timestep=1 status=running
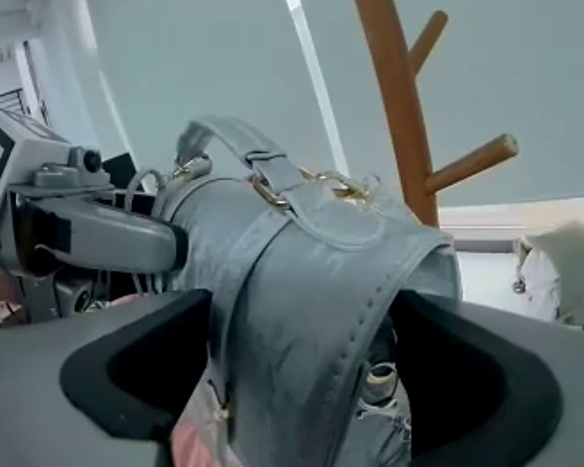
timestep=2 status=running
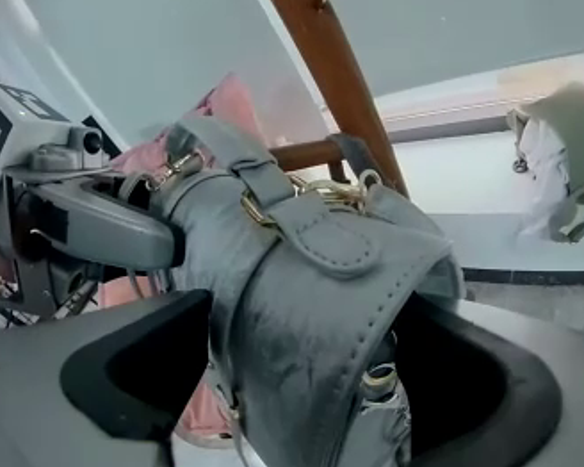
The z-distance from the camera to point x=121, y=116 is 143 cm.
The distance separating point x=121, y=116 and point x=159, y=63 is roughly 77 cm.
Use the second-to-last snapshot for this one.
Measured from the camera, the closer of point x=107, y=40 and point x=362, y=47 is point x=362, y=47.
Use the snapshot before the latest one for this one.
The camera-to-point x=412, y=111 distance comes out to 20 cm.
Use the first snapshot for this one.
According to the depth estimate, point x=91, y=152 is 18 cm from the camera.
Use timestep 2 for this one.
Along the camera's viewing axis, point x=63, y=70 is 136 cm out.
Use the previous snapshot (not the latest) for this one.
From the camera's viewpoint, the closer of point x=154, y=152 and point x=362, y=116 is point x=362, y=116.
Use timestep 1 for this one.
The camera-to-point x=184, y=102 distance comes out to 112 cm.
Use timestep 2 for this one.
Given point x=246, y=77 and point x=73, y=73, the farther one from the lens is point x=73, y=73.
